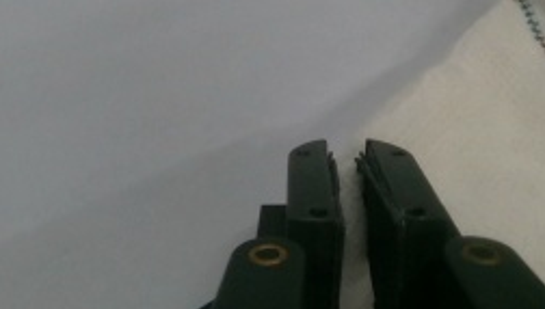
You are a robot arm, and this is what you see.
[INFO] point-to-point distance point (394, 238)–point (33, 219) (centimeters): 8.1
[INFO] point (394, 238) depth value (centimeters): 7.2
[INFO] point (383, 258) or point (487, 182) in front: point (383, 258)
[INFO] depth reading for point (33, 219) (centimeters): 10.7
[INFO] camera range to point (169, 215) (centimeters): 11.2
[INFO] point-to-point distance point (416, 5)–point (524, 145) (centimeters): 6.8
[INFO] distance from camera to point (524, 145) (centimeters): 10.7
